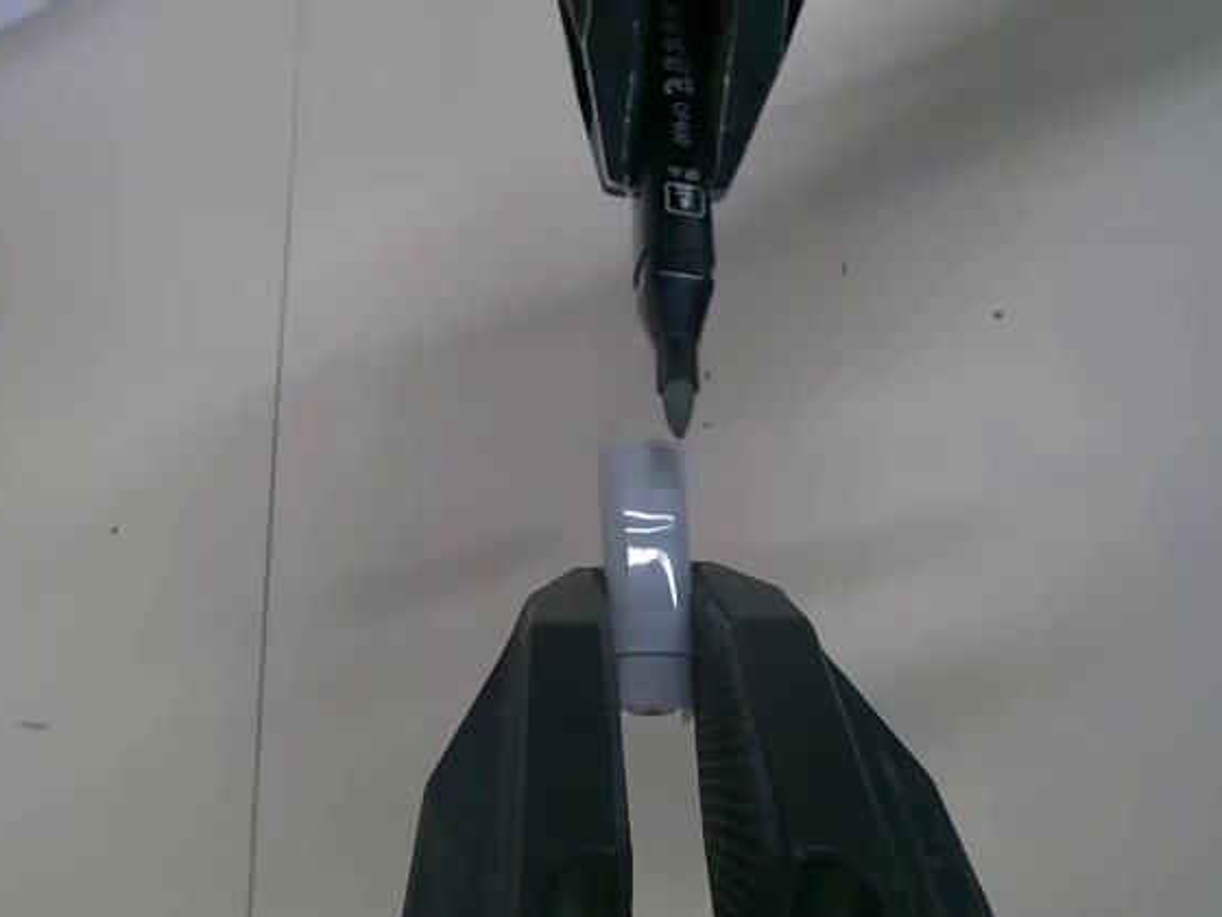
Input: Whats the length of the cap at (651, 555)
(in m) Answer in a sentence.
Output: The longest visible dimension of the cap at (651, 555) is 0.031 meters.
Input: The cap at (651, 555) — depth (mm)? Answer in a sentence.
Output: Looking through the camera, the cap at (651, 555) is about 94 millimeters away.
